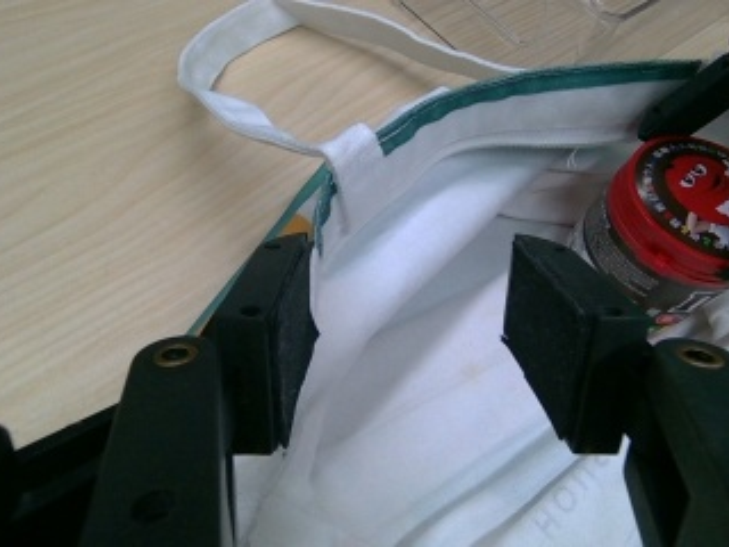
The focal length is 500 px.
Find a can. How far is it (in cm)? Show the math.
Location: (689, 210)
Endpoints: (625, 166), (725, 266)
Size in pixels = √((725 − 625)² + (266 − 166)²) = 141 px
True size ≈ 5.1 cm
Depth = focal length × true size ÷ size in pixels = 500 × 5.1 ÷ 141 = 18.1 cm
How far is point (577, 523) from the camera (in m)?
0.181
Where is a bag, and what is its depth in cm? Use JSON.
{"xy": [427, 461], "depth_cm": 20.1}
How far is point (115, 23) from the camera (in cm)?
29.5
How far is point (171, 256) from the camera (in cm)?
23.0
